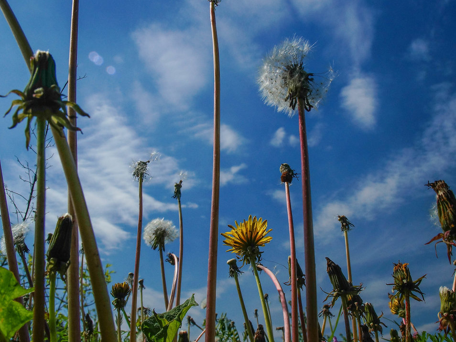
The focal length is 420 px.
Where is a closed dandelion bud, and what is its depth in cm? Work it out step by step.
Location: (60, 246)
Opposite edges: (55, 271), (66, 213)
Span in pixels = sqrt((66 - 55)^2 + (271 - 213)^2) = 59 px
Physical span ≈ 2.1 cm
Distance from the camera = focal length * physical span / span in pixels = 420 * 2.1 / 59 = 14.9 cm
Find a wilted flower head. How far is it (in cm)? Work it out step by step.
Location: (42, 98)
Opposite edges: (27, 148), (38, 50)
Span in pixels = sqrt((38 - 27)^2 + (148 - 50)^2) = 99 px
Physical span ≈ 3.3 cm
Distance from the camera = focal length * physical span / span in pixels = 420 * 3.3 / 99 = 14.0 cm
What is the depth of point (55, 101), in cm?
14.1
